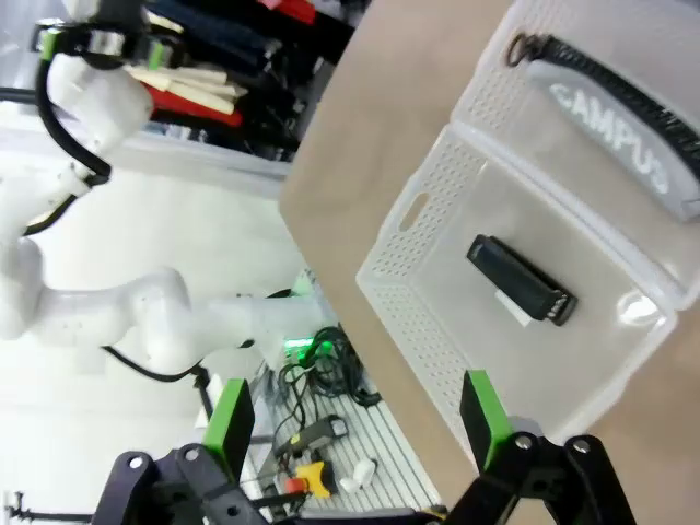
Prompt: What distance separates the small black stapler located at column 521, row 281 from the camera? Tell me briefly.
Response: Somewhere near 32.7 centimeters.

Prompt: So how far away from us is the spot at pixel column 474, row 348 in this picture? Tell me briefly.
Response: Maybe 41.5 centimeters.

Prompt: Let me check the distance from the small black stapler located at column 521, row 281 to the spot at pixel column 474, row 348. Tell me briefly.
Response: They're about 11.7 centimeters apart.

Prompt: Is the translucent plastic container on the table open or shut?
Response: The container is open.

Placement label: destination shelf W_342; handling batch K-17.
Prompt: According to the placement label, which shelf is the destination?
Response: The destination is shelf W_342.

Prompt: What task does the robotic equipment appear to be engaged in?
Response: Sorting or packing tabletop items

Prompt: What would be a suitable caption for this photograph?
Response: Robot gripper above stationery in plastic containers

